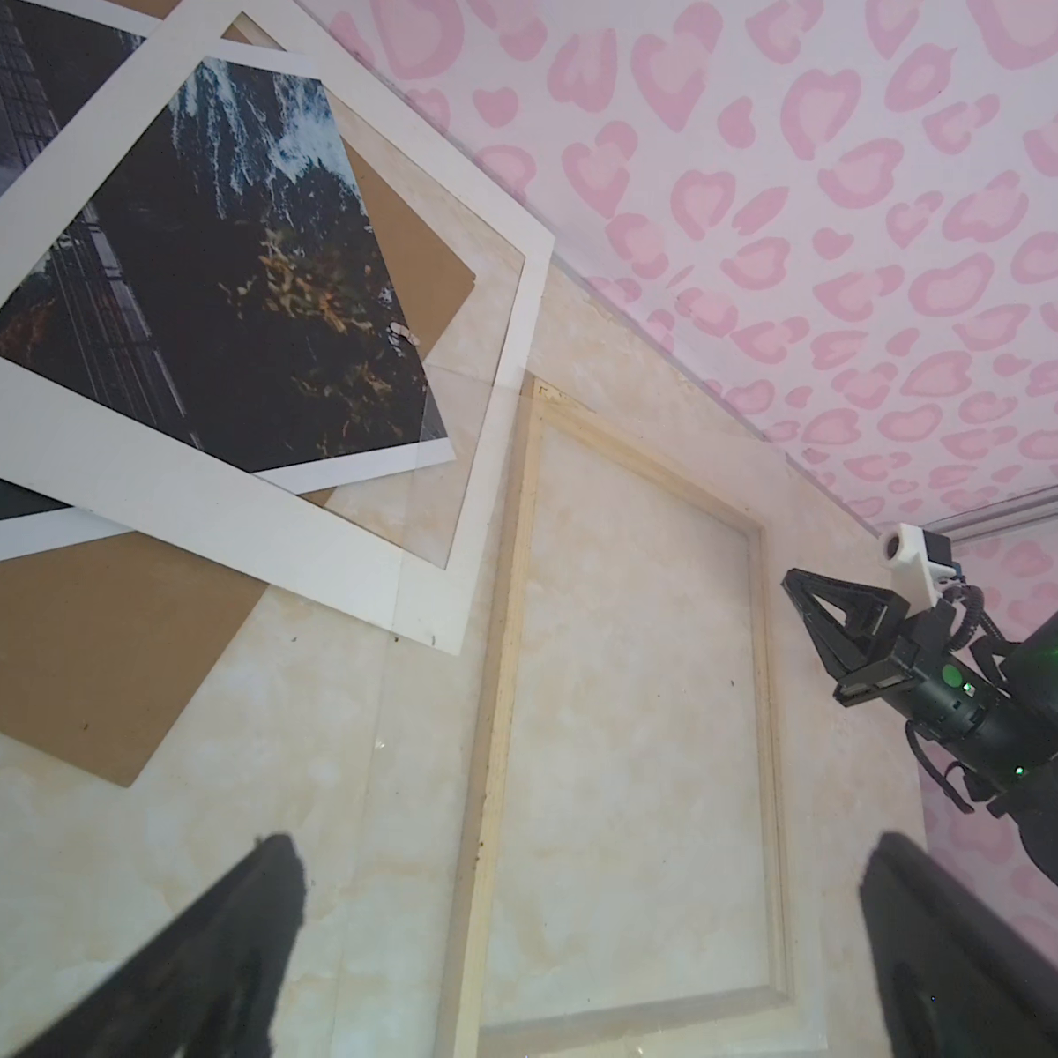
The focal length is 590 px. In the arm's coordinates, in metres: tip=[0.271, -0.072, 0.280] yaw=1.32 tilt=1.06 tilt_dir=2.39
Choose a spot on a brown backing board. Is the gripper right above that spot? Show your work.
Brown backing board: pixel (68, 644)
Going straight down, the gripper lands at: (195, 829)
Gap right in the picture ≈ -0.067 m
Gap up in the picture ≈ 0.072 m
Picture right, in the arm's axes = (cos(yaw), sin(yaw)) = (cos(1.32), sin(1.32)) = (0.248, 0.969)
Picture up, in the arm's axes = (-sin(yaw), cos(yaw)) = (-0.969, 0.248)
Move = gap right · picture right + gap up · picture up = -0.067 · (0.248, 0.969) + 0.072 · (-0.969, 0.248) = (-0.086, -0.047) m
New position = tip + move = (0.271, -0.072) + (-0.086, -0.047) = (0.185, -0.119) m
Distance to move = √((-0.086)² + (-0.047)²) = 0.098 m
Lined up (within 0.02 m)? 0.098 ≥ 0.02, so no
